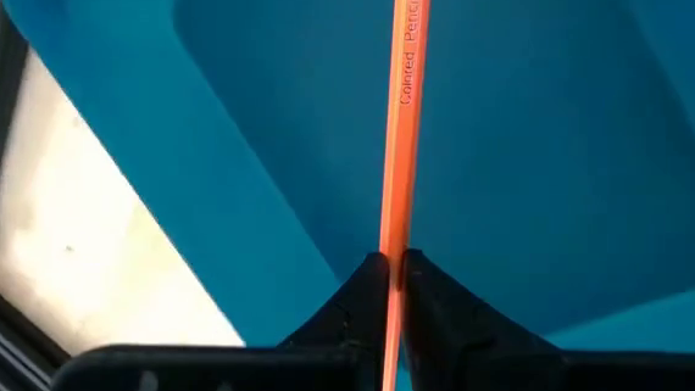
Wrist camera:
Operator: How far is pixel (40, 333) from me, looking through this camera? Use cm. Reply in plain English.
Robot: In this image, the depth of pixel (40, 333) is roughly 32.2 cm.
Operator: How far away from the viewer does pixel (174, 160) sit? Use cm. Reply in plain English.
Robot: The camera sees pixel (174, 160) at a depth of 17.2 cm.
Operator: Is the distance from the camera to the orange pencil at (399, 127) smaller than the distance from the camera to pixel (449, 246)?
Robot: Yes
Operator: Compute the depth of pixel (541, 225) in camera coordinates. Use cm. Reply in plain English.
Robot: Along the camera's viewing axis, pixel (541, 225) is 17.2 cm out.
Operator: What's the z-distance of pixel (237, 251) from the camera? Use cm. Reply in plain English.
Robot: The distance between the camera and pixel (237, 251) comes out to 17.7 cm.
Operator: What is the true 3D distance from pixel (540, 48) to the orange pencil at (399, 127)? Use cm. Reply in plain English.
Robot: A straight line from pixel (540, 48) to the orange pencil at (399, 127) would be 9.6 cm long.
